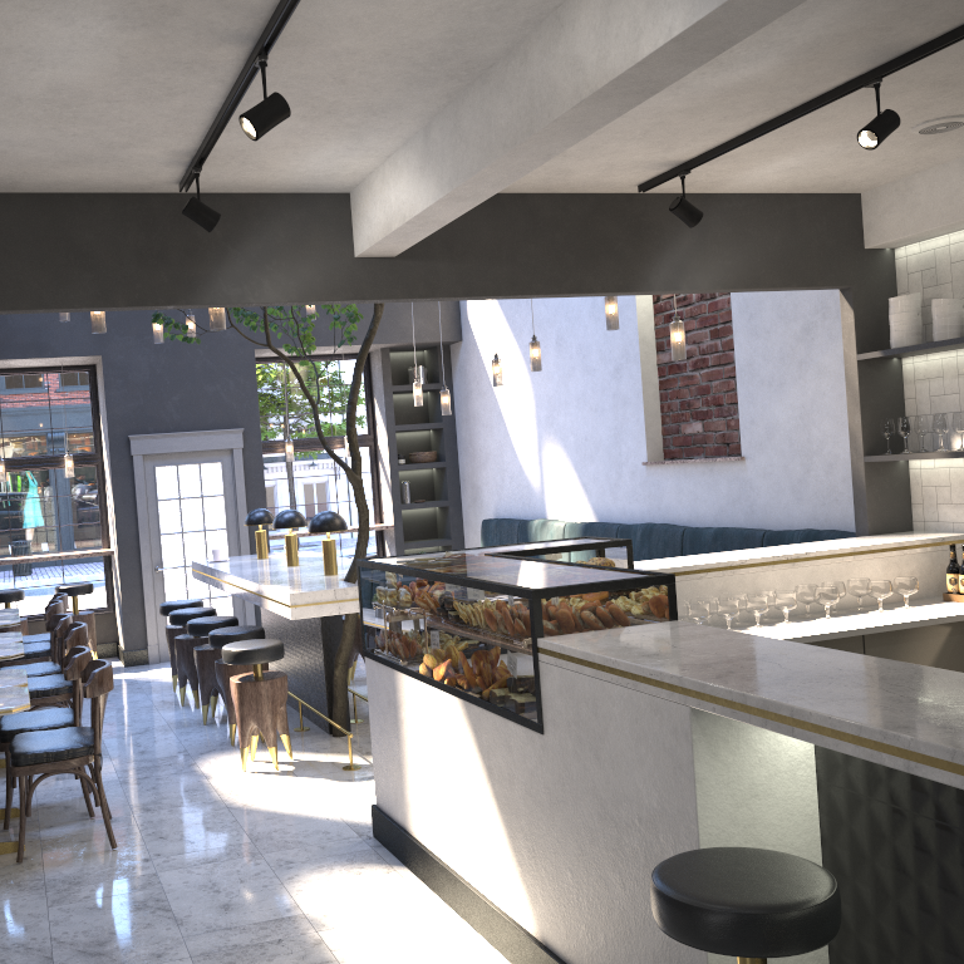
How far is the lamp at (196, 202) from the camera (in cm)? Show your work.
Edge pixels: (195, 174), (219, 221)
Physical size ≈ 21.0 cm
Size in the image = √((219 - 195)² + (221 - 174)²) = 53 px
Focal length ≈ 1110 px
Depth = focal length × physical size / size in the image = 1110 × 21.0 / 53 = 439.8 cm
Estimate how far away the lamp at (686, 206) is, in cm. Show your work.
Edge pixels: (680, 174), (701, 220)
Physical size ≈ 23.3 cm
Size in the image = √((701 - 680)² + (220 - 174)²) = 51 px
Depth = focal length × physical size / size in the image = 1110 × 23.3 / 51 = 507.1 cm
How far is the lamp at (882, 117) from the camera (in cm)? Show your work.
Edge pixels: (881, 83), (860, 145)
Physical size ≈ 23.6 cm
Size in the image = √((881 - 860)² + (145 - 83)²) = 65 px
Depth = focal length × physical size / size in the image = 1110 × 23.6 / 65 = 403.0 cm
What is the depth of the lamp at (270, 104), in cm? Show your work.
Edge pixels: (260, 60), (288, 117)
Physical size ≈ 19.0 cm
Size in the image = √((288 - 260)² + (117 - 60)²) = 64 px
Depth = focal length × physical size / size in the image = 1110 × 19.0 / 64 = 329.5 cm
